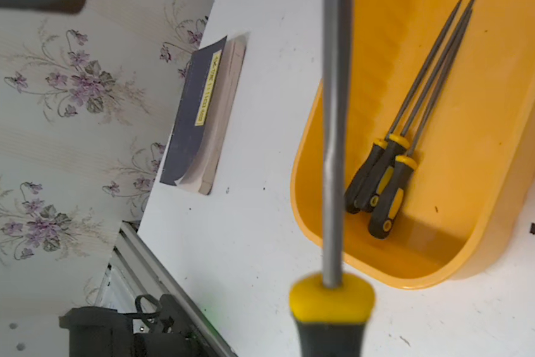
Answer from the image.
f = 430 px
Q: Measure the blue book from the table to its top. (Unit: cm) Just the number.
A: 2.0
